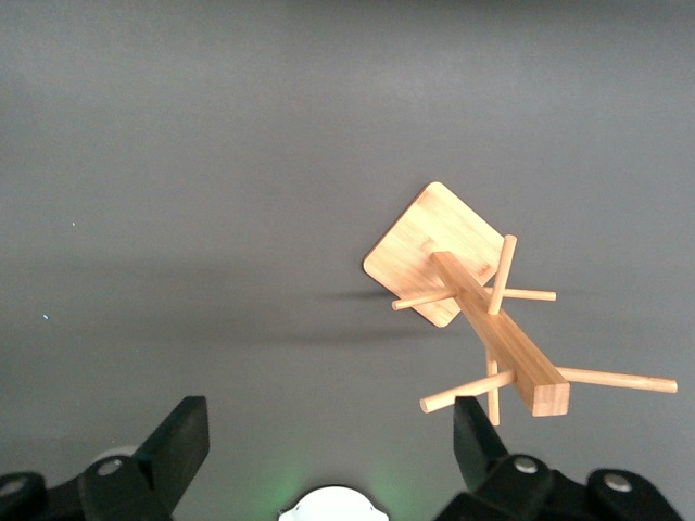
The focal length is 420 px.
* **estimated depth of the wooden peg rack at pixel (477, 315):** 41 cm.
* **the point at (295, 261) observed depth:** 60 cm.
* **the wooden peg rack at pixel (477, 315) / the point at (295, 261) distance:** 28 cm.
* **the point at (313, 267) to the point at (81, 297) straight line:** 34 cm.
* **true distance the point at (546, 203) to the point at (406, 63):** 27 cm.
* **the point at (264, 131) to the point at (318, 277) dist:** 21 cm.
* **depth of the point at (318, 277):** 61 cm.
